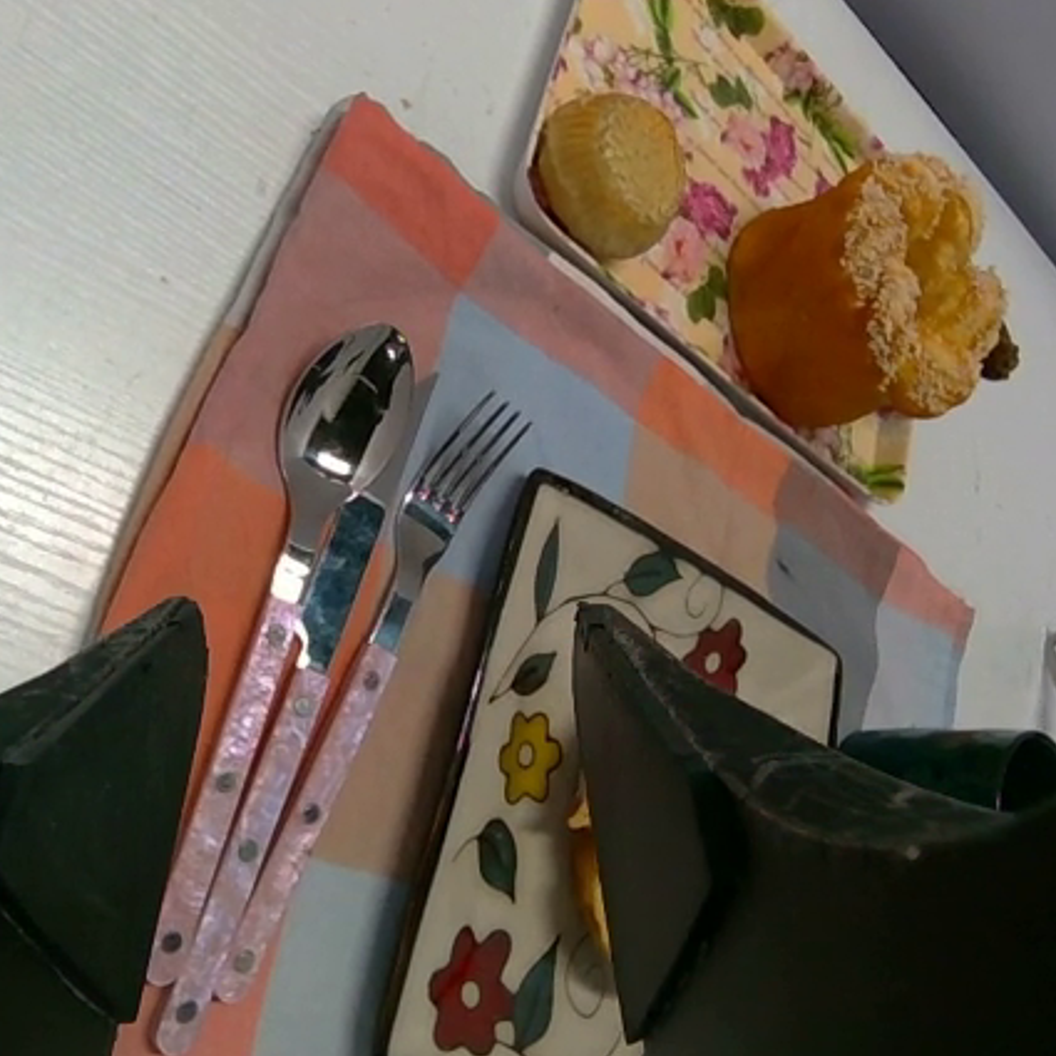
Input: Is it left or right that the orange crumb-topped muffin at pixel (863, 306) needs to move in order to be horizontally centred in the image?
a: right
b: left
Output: b
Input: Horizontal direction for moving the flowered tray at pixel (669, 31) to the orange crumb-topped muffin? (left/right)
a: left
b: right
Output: b
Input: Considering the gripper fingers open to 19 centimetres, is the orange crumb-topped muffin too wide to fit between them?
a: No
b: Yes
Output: a
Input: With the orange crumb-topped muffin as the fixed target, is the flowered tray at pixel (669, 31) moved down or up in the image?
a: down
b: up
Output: a
